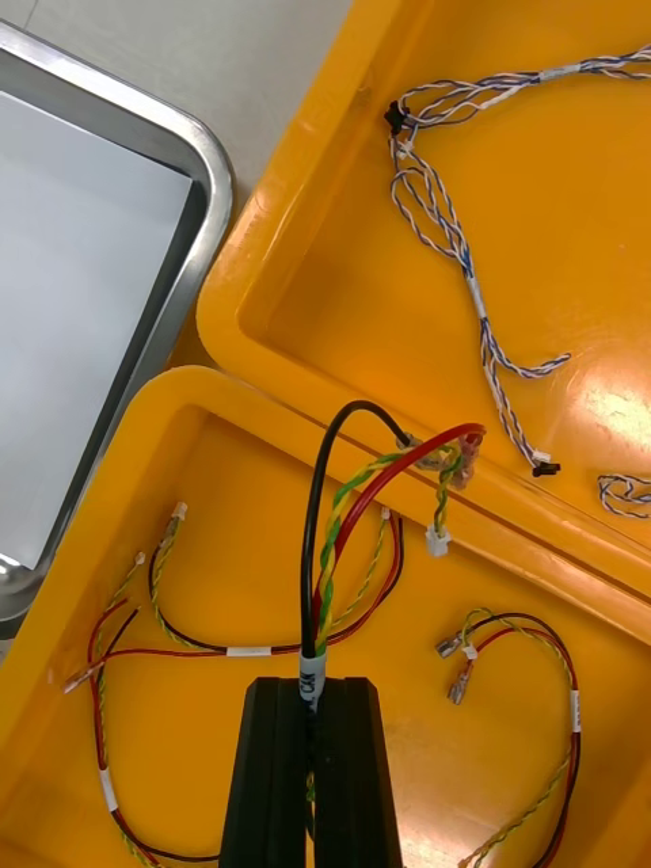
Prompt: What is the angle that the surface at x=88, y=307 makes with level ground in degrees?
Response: ~1°.

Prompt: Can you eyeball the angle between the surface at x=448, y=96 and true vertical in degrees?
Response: ~81°.

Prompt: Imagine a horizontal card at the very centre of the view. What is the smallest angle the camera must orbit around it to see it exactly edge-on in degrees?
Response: ~84°.

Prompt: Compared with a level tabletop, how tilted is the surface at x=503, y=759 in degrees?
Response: ~0°.

